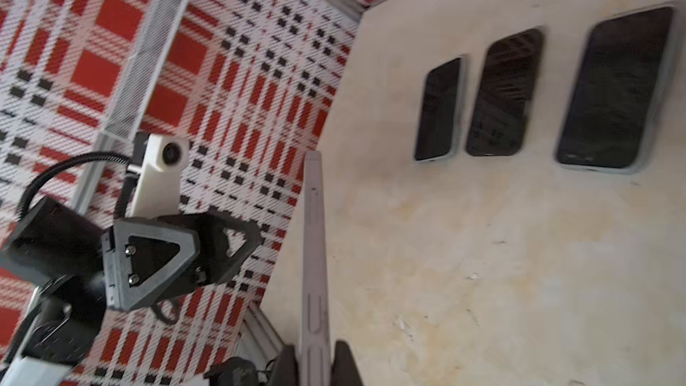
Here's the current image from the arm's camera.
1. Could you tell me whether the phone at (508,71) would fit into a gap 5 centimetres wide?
No.
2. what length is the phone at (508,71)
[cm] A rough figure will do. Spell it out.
Fifteen centimetres.
